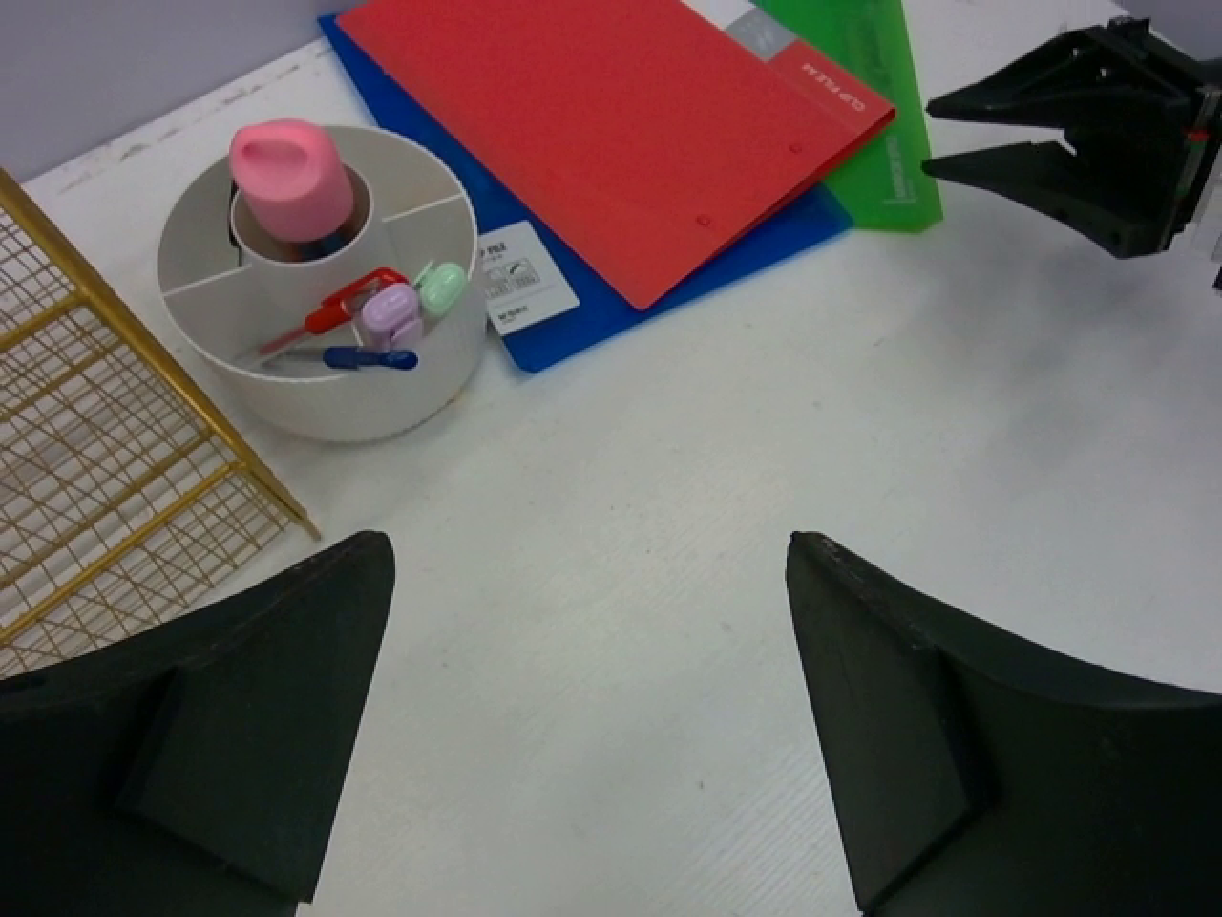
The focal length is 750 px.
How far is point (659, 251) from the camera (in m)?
0.457
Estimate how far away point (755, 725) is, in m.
0.373
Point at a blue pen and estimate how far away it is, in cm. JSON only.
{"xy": [367, 358], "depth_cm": 30.4}
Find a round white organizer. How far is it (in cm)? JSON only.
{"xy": [363, 405], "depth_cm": 35.8}
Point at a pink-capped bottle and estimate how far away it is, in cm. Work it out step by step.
Position in the image: (291, 180)
Edge pixels: (250, 210), (341, 161)
Apparent size = sqrt((341 - 250)**2 + (210 - 161)**2) = 103 px
Actual size ~ 4.2 cm
Depth = focal length * actual size / apparent size = 750 * 4.2 / 103 = 30.6 cm
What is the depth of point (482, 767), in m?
0.357
